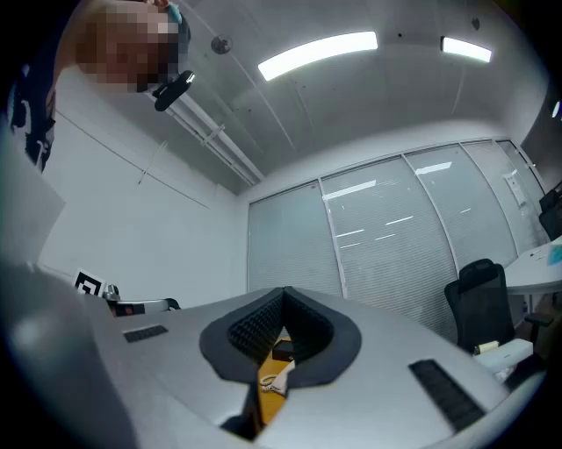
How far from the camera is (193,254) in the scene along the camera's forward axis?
123.9cm

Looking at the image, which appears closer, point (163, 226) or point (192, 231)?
point (163, 226)

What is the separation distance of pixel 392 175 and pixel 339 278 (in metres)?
1.23

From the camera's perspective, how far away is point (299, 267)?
1301 mm

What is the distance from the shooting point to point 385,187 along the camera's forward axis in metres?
1.16

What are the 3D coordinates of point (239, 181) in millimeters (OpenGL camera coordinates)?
(-795, 749, -2287)

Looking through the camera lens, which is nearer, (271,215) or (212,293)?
(212,293)

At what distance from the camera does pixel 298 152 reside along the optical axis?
75.63 inches

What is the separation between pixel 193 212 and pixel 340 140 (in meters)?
2.17

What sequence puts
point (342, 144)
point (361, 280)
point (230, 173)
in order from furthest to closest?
point (230, 173) → point (342, 144) → point (361, 280)

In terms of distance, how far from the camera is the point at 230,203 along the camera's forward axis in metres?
1.96

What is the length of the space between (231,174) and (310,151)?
137.4 centimetres

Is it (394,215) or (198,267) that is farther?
(198,267)

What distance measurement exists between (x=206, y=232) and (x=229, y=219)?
17.51 inches

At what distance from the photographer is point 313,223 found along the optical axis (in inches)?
55.33

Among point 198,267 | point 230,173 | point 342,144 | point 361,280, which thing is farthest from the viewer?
point 230,173

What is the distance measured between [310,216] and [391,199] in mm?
867

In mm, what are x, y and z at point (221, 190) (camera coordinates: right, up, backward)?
(-927, 490, -1871)

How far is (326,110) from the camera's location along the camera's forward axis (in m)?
1.74

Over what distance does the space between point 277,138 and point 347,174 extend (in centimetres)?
153.6

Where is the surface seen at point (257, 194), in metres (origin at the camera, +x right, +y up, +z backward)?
(-0.381, 0.435, -1.947)

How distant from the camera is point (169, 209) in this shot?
1127mm

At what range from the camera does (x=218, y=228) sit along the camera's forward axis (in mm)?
1629
